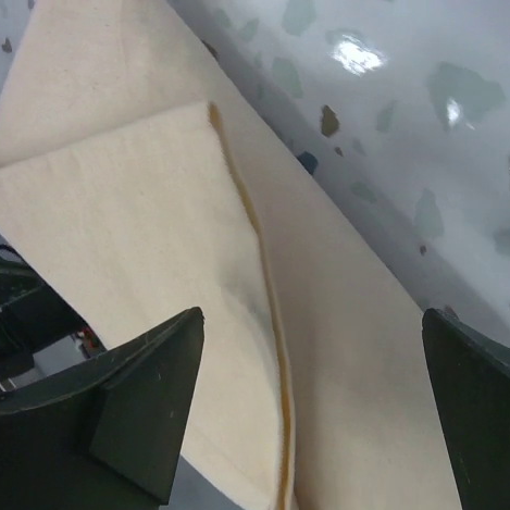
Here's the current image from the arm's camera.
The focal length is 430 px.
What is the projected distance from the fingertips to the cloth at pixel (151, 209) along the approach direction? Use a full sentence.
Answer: The approach depth from the fingertips to the cloth at pixel (151, 209) is about 4.7 cm.
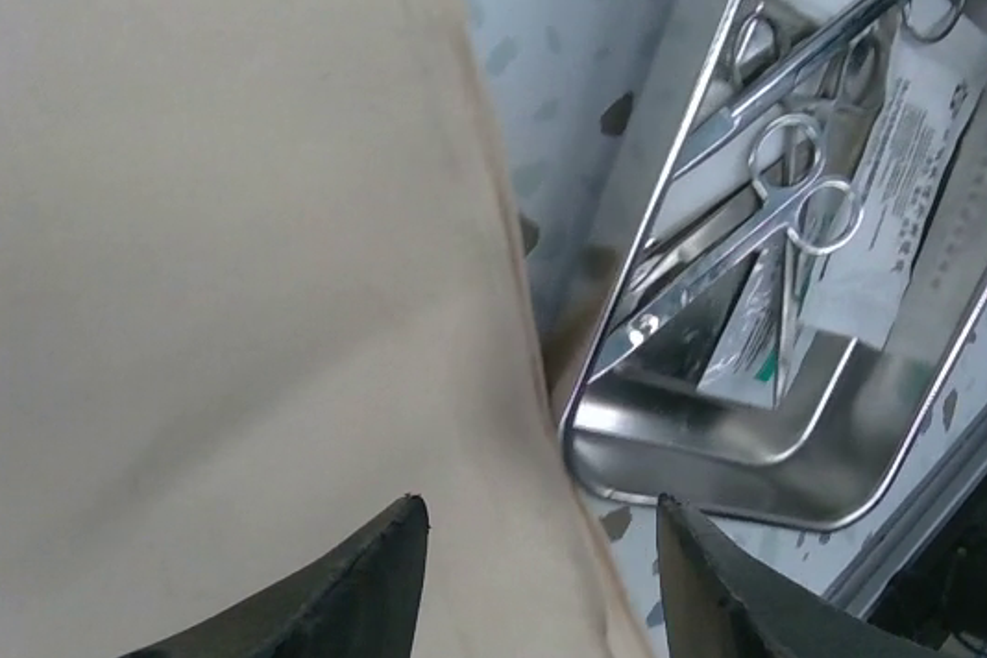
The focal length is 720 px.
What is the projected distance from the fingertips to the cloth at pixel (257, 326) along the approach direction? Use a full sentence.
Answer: The approach depth from the fingertips to the cloth at pixel (257, 326) is about 6.7 cm.
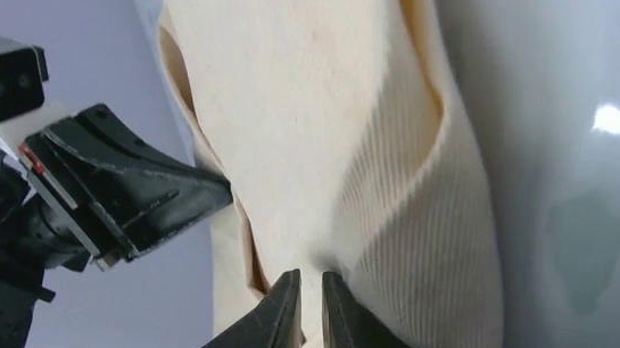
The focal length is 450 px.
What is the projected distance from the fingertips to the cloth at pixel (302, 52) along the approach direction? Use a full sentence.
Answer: The approach depth from the fingertips to the cloth at pixel (302, 52) is about 3.2 cm.
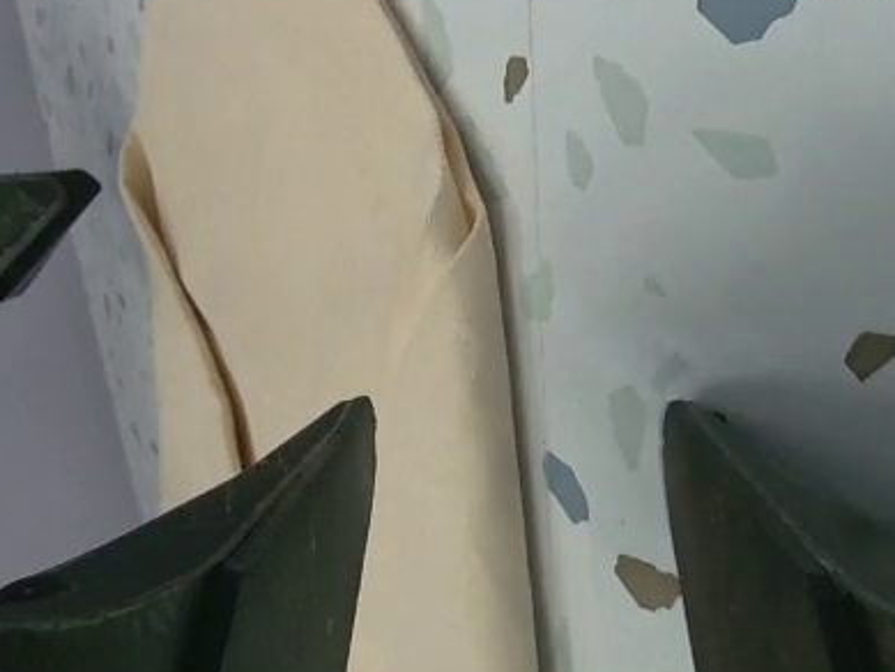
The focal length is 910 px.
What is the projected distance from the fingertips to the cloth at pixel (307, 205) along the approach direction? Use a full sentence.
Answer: The approach depth from the fingertips to the cloth at pixel (307, 205) is about 10.3 cm.
